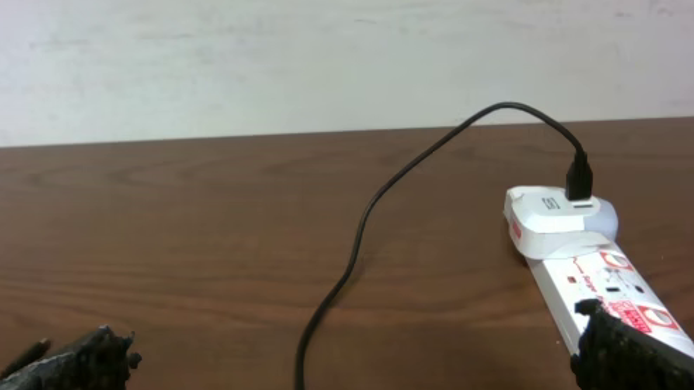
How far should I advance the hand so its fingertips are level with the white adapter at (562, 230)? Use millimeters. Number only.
211
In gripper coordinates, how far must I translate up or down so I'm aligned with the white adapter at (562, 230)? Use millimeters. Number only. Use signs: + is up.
-82
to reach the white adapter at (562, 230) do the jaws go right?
Yes.
